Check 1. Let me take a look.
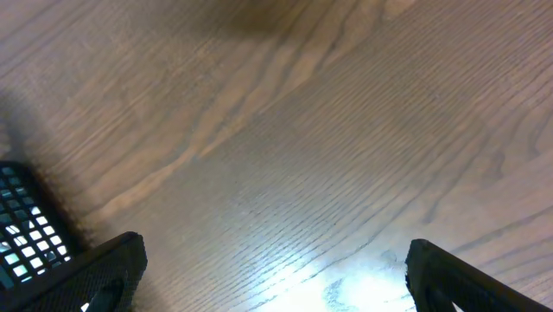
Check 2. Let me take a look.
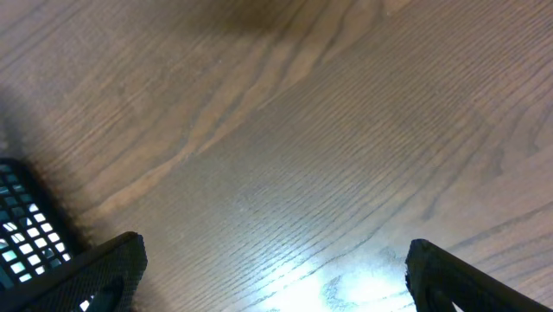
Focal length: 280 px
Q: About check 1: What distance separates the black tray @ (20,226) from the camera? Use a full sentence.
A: From the lens, the black tray @ (20,226) is about 10.2 inches away.
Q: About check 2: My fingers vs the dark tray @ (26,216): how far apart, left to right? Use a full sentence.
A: The side offset from the fingertips to the dark tray @ (26,216) works out to 9.5 inches left.
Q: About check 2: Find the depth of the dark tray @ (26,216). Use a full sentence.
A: The dark tray @ (26,216) has a depth from the camera of 10.6 inches.
